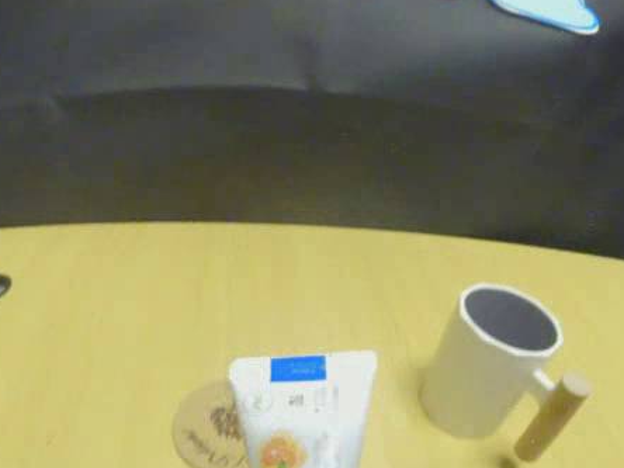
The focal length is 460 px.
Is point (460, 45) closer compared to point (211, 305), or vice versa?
point (211, 305)

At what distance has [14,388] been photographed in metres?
0.29

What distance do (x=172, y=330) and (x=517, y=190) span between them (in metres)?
0.54

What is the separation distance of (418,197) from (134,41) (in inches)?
17.95

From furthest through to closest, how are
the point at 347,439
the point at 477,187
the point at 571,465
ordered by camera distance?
the point at 477,187
the point at 571,465
the point at 347,439

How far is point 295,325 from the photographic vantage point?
0.41 metres

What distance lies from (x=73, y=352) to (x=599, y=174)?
769 millimetres

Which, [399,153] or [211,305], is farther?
[399,153]

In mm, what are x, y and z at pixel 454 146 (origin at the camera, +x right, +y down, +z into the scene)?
(196, -147, 606)

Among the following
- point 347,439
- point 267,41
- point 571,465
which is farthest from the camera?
point 267,41

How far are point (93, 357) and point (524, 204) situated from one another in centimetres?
62.7

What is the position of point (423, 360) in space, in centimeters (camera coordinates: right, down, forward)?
(10.3, 12.6, 38.3)

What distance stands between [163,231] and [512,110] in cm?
51.4

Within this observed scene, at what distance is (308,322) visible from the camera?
0.42 m

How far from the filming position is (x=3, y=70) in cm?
48.8

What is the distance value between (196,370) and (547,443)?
0.919ft

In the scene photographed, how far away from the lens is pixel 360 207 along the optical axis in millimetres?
636

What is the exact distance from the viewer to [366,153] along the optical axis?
60.5 cm

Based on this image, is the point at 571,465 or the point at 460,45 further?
the point at 460,45

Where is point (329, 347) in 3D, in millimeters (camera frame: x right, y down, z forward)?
(16, 113, 384)

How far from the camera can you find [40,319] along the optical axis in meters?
0.38

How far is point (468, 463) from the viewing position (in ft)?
0.91

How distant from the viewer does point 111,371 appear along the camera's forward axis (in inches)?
13.00
